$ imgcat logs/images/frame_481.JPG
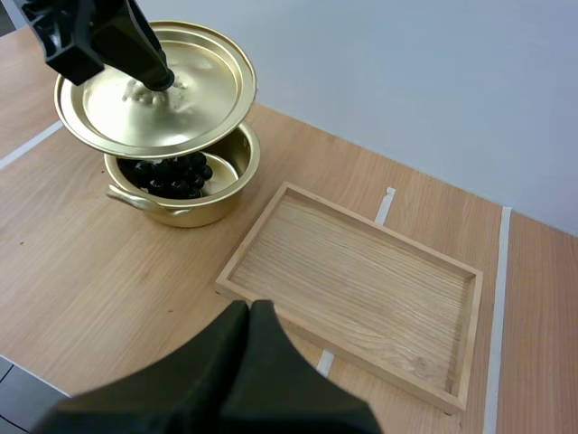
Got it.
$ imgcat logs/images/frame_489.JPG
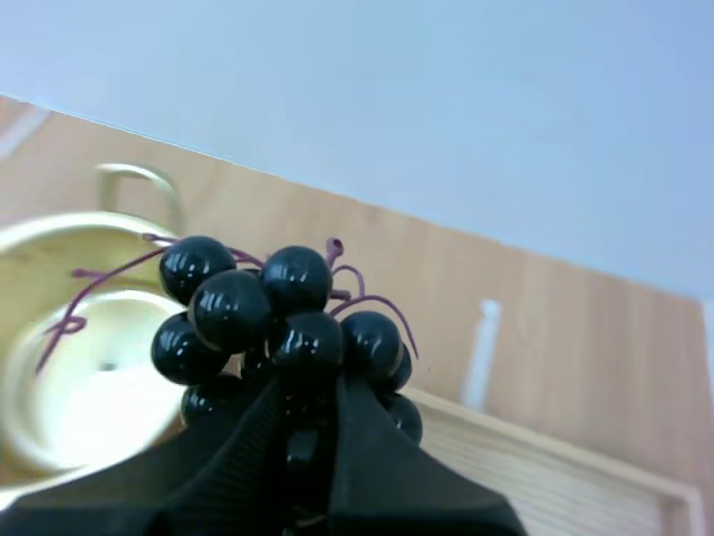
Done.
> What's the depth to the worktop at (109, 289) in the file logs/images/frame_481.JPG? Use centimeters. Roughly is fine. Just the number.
35
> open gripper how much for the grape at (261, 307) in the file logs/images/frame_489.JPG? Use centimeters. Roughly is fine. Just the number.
2
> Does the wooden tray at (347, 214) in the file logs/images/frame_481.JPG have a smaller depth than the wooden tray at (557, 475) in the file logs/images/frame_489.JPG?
No
